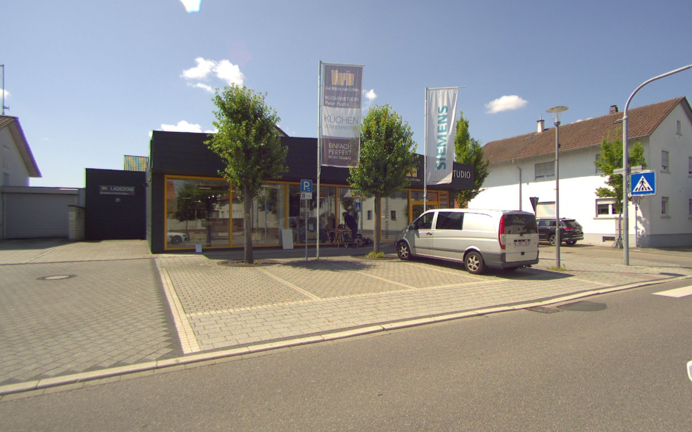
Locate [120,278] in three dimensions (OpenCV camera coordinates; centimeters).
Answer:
(-508, 136, 830)

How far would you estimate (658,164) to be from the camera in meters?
23.6

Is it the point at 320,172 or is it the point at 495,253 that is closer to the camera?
the point at 495,253

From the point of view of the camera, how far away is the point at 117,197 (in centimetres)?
2159

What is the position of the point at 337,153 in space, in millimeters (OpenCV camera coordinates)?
(-326, -2195, 13391)

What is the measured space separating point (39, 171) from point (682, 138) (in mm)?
43770

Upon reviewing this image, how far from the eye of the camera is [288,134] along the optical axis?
1514 centimetres

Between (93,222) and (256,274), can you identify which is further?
(93,222)

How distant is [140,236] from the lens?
2021 cm

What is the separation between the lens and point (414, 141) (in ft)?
45.0

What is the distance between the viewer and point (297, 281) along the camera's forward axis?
28.0 feet

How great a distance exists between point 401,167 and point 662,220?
2100 centimetres

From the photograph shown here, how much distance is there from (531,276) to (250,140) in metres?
8.89

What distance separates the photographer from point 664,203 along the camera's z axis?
2367cm

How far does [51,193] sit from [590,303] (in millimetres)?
24764

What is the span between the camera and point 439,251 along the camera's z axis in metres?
11.8

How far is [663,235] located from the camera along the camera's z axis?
23.6m

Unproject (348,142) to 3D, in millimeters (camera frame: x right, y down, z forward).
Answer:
(99, -2599, 13402)

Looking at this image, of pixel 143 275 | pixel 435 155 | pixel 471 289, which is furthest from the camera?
pixel 435 155

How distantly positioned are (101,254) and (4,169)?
1320 cm

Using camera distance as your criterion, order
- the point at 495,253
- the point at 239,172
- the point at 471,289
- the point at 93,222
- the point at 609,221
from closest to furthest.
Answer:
the point at 471,289 < the point at 495,253 < the point at 239,172 < the point at 93,222 < the point at 609,221

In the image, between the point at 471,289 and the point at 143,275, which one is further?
the point at 143,275

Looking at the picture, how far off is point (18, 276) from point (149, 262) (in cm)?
302
